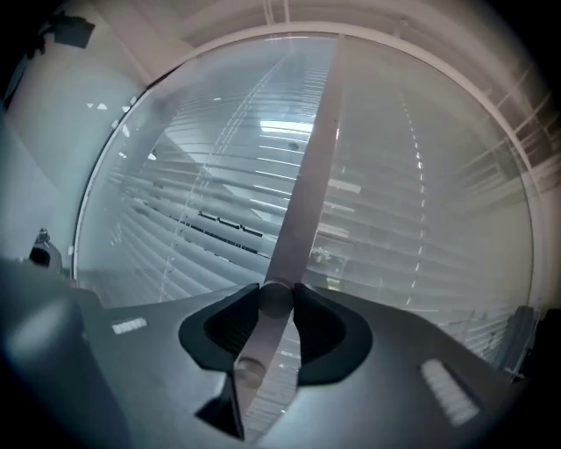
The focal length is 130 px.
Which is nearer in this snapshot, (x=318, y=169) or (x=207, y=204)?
(x=318, y=169)

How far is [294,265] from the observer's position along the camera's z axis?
4.17 inches

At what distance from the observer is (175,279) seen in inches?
5.95

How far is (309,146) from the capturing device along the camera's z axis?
120mm

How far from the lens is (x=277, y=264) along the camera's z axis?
10.7cm

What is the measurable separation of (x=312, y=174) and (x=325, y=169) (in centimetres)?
1.4

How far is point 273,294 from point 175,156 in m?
0.294

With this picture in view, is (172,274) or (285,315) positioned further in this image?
(172,274)

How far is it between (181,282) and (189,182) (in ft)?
0.492

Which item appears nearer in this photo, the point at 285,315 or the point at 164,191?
the point at 285,315

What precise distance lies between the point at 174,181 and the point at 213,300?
221mm

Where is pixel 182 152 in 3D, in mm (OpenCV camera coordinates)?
(-183, -130, 208)

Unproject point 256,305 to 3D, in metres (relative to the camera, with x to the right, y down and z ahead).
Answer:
(-0.017, 0.070, 0.096)

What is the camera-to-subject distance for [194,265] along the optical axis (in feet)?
0.492

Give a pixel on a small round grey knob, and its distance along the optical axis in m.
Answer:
[274, 299], 0.100 m

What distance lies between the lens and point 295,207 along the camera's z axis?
0.113m

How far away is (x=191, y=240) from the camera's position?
15.9cm

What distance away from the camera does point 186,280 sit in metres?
0.148
